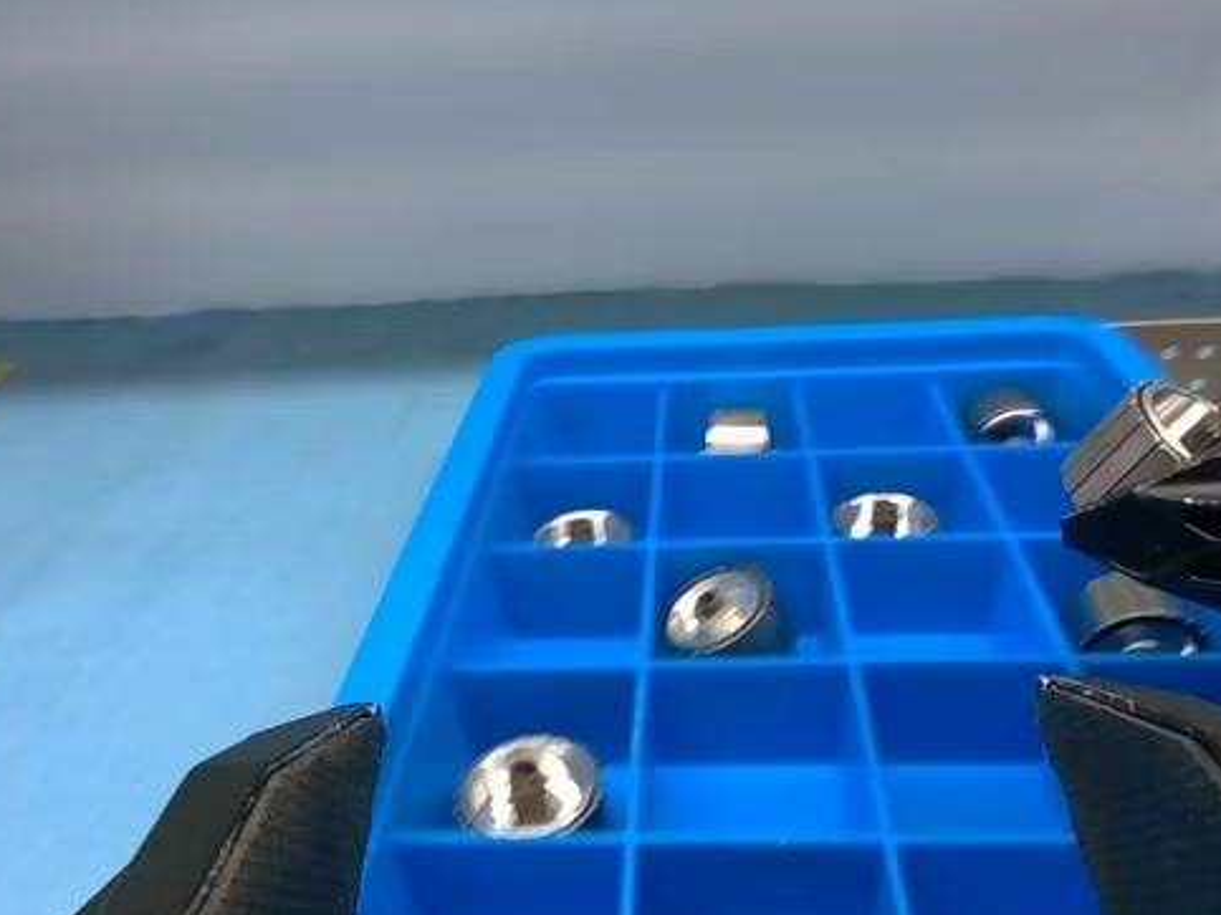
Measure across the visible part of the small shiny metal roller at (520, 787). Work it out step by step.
True size: about 3.2 cm
Endpoints: (461, 787), (602, 787)
Size in pixels = 602 - 461 = 141 px
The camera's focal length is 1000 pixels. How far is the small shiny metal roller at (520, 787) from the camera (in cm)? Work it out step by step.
Depth = focal length * true size / size in pixels = 1000 * 3.2 / 141 = 22.7 cm
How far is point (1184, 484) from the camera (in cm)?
18.8
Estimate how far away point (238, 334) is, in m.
0.568
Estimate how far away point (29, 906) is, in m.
0.248
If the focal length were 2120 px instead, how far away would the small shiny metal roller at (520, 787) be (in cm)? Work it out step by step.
Depth = focal length * true size / size in pixels = 2120 * 3.2 / 141 = 48.1 cm
